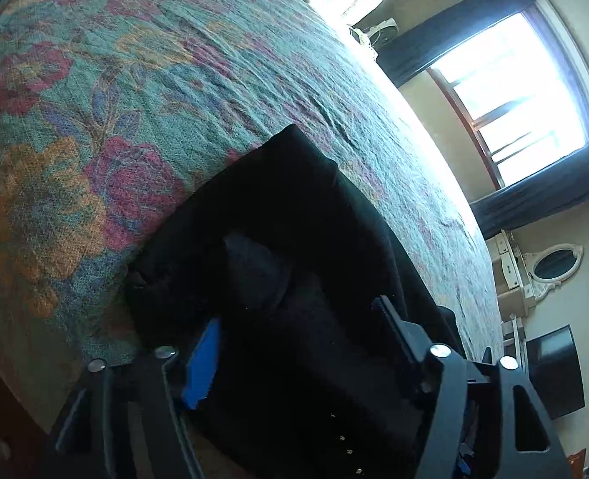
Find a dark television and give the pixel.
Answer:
(556,378)

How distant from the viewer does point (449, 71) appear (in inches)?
81.82

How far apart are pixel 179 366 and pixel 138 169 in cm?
9.5

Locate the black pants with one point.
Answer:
(297, 215)

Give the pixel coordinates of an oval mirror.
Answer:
(552, 267)

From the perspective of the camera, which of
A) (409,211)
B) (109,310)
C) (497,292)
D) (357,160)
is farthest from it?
(497,292)

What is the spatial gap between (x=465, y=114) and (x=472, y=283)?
108.83 inches

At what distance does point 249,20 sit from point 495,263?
3105mm

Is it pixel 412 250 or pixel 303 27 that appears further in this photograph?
pixel 303 27

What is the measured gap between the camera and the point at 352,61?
2.096ft

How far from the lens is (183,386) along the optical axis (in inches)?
2.29

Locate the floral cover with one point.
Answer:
(92, 94)

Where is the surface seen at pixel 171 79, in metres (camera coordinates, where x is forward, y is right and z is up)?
(0.140, -0.088, 0.112)

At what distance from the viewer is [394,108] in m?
0.73

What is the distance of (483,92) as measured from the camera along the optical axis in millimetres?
2015

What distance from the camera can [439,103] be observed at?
2311 mm

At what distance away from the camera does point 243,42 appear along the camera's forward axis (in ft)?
0.78

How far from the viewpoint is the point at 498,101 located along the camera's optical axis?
1.97m

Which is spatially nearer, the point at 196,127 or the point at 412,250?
the point at 196,127

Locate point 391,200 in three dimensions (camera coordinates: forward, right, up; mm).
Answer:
(334, 134, 53)

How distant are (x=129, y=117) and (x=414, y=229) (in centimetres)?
37.6
